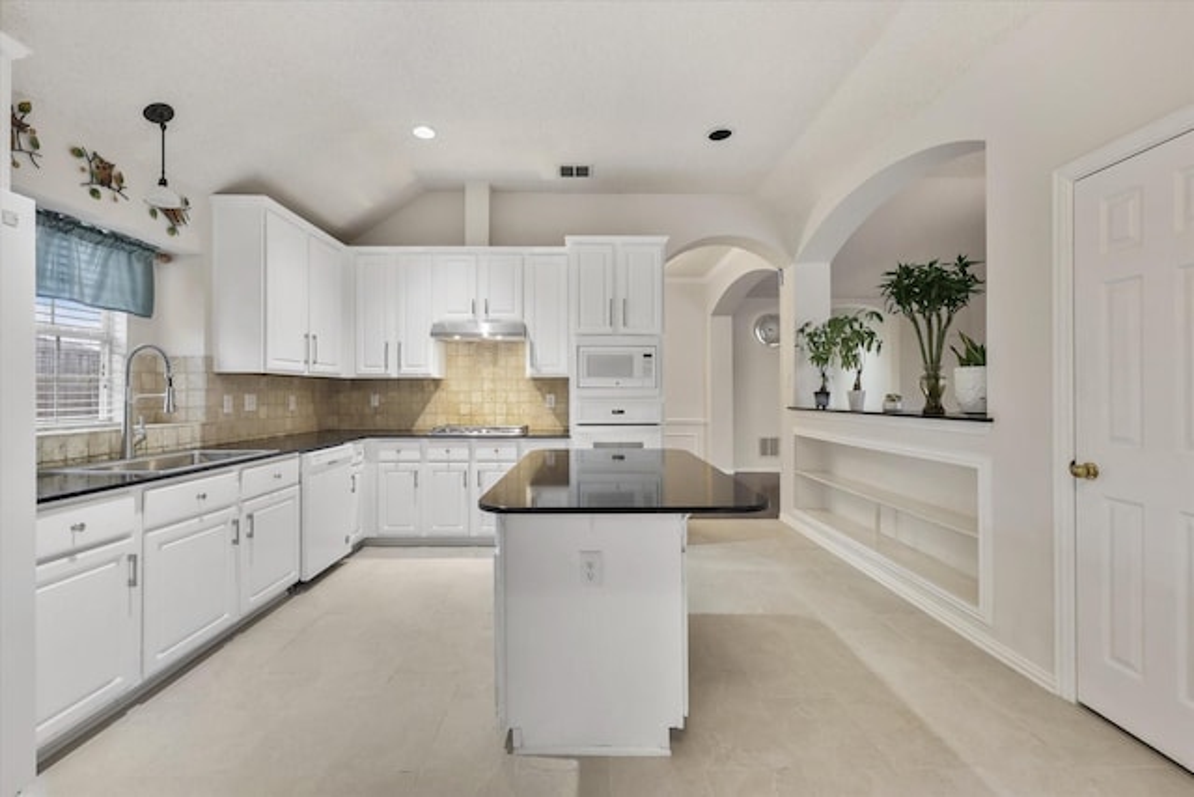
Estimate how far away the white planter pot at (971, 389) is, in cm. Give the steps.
Edges: (970, 365), (970, 413)
Physical span: about 24.5 cm
Span in the image = 413 - 365 = 48 px
Focal length: about 510 px
Depth = focal length * physical span / span in the image = 510 * 24.5 / 48 = 260.3 cm
